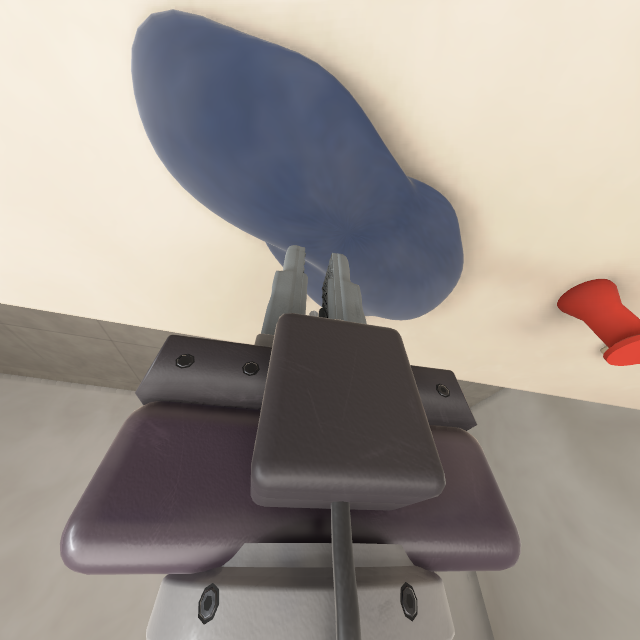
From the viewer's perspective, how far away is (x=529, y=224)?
22.8 centimetres

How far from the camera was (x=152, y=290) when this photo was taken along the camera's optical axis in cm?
31.5

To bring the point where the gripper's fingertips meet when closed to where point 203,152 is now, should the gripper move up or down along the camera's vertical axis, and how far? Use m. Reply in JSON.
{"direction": "up", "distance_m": 0.094}

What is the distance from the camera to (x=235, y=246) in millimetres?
261

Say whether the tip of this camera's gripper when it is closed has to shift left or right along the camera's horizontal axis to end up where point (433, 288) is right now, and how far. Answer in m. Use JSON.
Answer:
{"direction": "right", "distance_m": 0.126}

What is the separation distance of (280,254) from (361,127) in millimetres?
135

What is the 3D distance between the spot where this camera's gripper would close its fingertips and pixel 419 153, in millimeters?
136

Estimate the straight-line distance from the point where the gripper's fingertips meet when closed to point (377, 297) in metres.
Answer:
0.135

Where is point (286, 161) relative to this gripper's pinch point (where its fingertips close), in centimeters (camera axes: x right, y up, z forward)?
(-2.2, 8.6, 2.5)

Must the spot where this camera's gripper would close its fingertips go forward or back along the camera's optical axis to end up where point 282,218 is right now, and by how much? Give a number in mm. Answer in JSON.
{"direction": "forward", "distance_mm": 57}

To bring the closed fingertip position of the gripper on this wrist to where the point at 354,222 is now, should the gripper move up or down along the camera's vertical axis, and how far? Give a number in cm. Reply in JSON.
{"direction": "up", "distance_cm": 5.2}

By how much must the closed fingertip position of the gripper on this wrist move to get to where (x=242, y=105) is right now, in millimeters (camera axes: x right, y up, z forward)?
(-48, 110, 4)

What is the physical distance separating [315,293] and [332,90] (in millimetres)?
184

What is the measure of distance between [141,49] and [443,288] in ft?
0.986

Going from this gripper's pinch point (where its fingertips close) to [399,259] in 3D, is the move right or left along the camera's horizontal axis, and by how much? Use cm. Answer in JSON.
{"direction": "right", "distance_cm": 8.1}

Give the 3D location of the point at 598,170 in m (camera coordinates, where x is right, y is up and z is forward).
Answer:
(0.227, 0.122, 0.194)

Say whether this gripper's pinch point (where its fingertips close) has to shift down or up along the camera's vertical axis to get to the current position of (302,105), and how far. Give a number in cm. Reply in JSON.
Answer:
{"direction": "up", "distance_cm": 10.7}

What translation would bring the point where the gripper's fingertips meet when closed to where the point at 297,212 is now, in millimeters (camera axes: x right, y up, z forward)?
(-16, 60, 52)

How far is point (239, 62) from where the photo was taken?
0.146 meters

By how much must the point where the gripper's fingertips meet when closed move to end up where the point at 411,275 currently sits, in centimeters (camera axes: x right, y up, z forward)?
(9.8, 1.2, 8.9)
